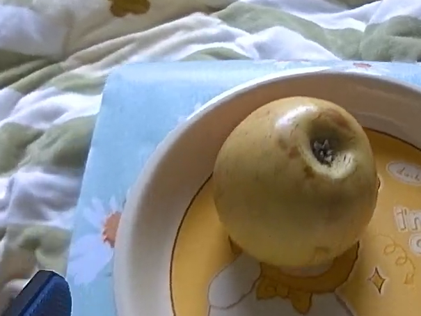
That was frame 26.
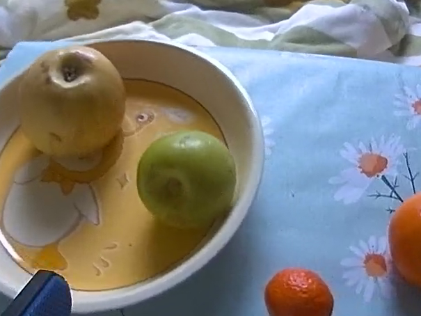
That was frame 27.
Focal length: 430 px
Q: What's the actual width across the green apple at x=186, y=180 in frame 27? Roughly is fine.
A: Approximately 5 centimetres
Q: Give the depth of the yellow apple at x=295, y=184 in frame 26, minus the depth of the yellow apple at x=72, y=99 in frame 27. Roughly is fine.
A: -8 centimetres
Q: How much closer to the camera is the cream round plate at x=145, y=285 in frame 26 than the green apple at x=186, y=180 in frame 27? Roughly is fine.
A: 4 centimetres
